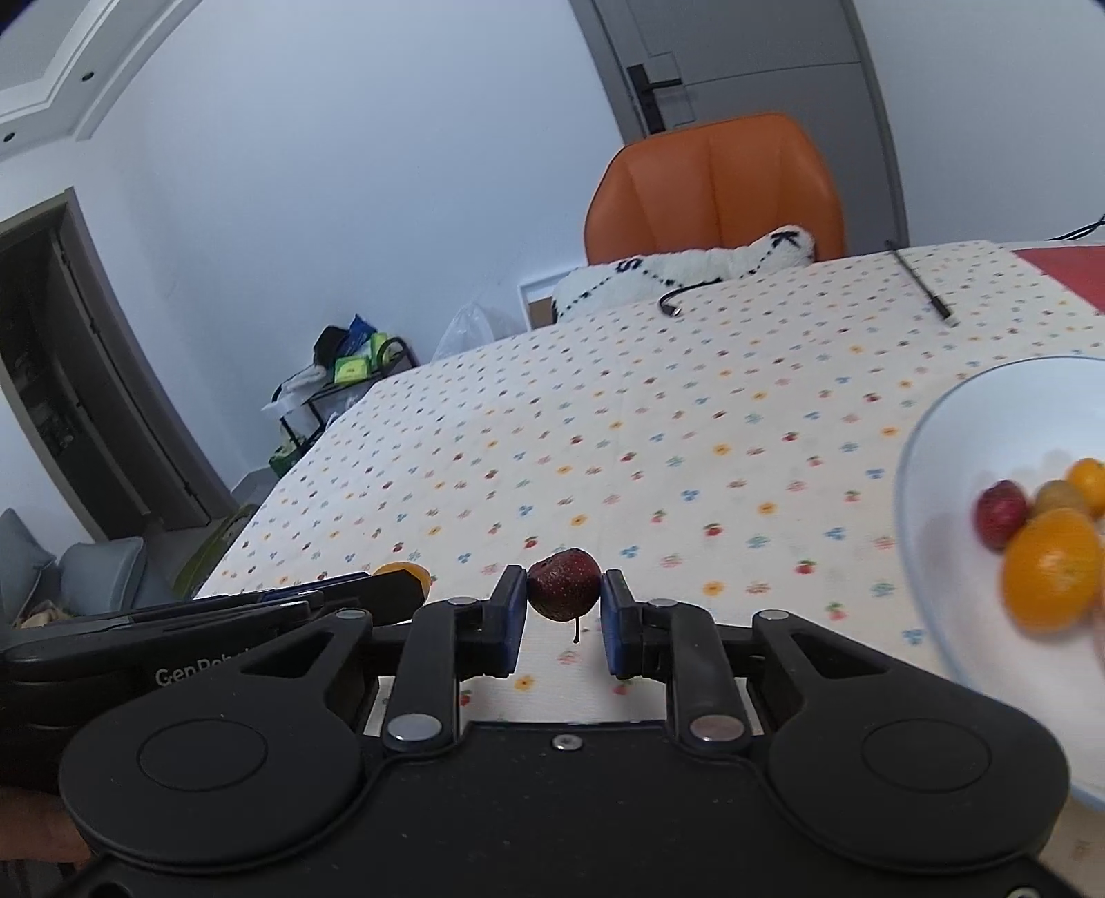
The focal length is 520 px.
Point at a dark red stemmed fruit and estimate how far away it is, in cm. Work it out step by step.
Pixel: (561, 584)
Opposite edges: (544, 616), (589, 555)
Size in the image = √((589 − 544)² + (616 − 555)²) = 76 px
Real size ≈ 2.1 cm
Depth = focal length × real size ÷ size in the image = 520 × 2.1 ÷ 76 = 14.4 cm
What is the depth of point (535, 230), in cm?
159.6
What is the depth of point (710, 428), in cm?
27.3
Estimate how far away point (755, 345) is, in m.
0.339
